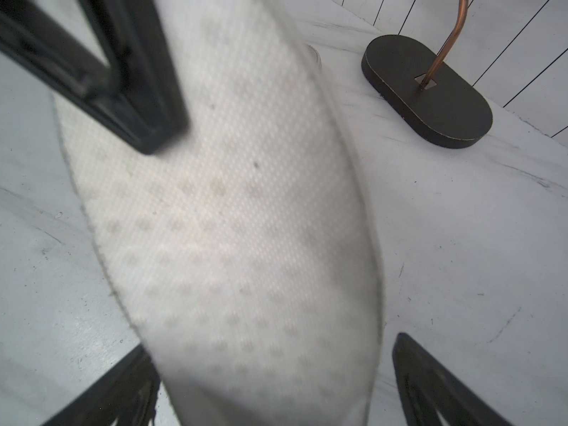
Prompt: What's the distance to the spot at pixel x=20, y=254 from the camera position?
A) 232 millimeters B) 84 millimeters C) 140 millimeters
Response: A)

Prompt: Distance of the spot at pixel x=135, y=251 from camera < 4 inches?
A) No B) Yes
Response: B)

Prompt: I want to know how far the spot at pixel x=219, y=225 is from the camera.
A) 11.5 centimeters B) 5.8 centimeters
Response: B)

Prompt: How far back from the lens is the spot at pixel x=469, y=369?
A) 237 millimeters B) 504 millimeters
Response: A)

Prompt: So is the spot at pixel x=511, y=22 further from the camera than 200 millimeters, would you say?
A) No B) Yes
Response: B)

